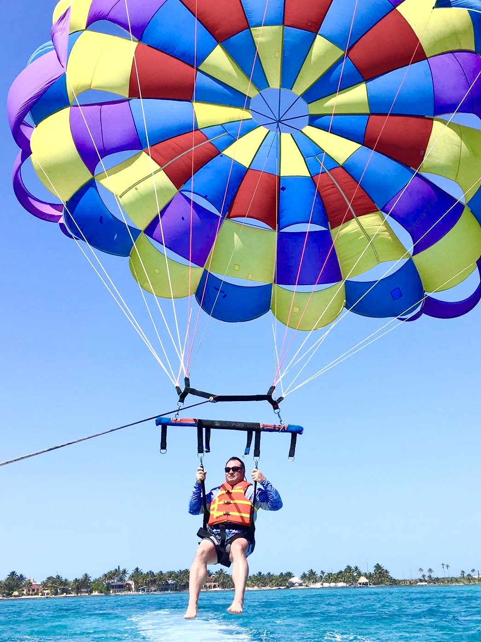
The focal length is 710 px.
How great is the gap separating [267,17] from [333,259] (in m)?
2.94

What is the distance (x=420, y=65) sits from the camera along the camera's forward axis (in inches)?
295

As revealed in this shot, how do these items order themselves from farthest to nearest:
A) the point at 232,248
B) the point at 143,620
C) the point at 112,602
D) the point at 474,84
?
the point at 112,602 → the point at 143,620 → the point at 232,248 → the point at 474,84

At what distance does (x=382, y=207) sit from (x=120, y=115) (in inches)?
125

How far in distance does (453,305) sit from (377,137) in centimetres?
225

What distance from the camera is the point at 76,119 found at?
776 cm

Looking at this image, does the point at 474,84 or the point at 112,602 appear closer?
the point at 474,84

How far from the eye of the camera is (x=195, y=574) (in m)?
6.27

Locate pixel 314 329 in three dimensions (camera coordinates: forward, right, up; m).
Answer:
(8.83, 0.92, -0.09)

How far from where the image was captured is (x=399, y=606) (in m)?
28.9

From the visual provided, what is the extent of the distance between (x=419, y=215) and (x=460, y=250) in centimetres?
61

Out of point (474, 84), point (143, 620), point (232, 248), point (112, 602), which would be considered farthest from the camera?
point (112, 602)

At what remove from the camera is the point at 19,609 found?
4433 centimetres

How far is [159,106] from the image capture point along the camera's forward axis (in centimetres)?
790

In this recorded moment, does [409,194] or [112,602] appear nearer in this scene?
[409,194]

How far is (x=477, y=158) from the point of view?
304 inches

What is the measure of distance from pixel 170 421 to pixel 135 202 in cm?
299

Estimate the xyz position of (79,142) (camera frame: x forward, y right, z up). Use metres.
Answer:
(7.82, -1.79, 1.99)

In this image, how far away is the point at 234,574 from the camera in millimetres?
6188

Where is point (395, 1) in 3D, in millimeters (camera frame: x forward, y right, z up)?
(7253, 1611, 3320)

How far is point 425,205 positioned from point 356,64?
1.80 m

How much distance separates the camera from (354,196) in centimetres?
835
